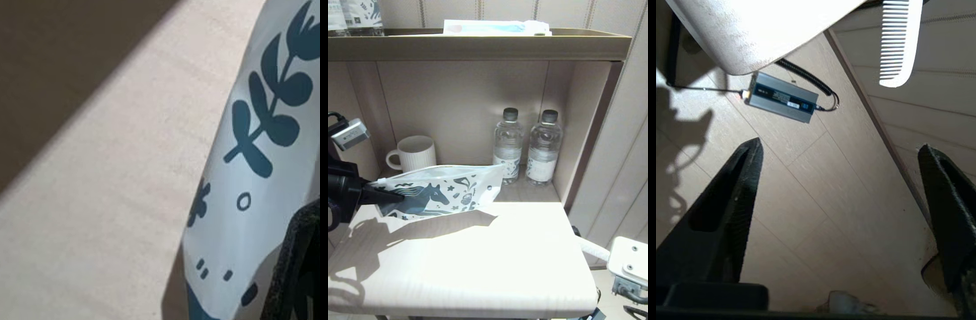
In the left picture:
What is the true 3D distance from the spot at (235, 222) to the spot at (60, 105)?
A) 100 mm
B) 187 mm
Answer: A) 100 mm
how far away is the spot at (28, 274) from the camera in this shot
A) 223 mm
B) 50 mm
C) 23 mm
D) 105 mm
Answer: A) 223 mm
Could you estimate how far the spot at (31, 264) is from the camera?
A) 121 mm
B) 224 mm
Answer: B) 224 mm
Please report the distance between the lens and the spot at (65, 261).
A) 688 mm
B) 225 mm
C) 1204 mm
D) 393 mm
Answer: B) 225 mm
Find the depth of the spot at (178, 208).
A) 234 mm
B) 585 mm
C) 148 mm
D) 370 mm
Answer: A) 234 mm
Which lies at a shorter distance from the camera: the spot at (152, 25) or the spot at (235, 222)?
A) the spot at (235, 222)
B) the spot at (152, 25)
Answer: A) the spot at (235, 222)
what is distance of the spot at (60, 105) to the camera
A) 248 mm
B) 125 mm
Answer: A) 248 mm
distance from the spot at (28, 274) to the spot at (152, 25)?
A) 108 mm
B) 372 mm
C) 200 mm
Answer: A) 108 mm
